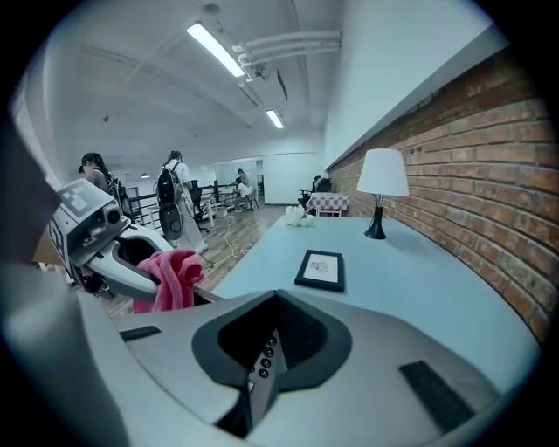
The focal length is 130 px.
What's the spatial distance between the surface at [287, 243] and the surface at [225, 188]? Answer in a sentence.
I'd say 4.45 metres.
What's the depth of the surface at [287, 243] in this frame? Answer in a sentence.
The depth is 0.50 metres.
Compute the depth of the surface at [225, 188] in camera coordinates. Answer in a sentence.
It's 4.31 metres away.
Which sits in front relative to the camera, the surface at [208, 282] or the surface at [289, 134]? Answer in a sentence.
The surface at [208, 282] is nearer.
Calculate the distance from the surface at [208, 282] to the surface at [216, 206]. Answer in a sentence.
I'd say 3.05 metres.
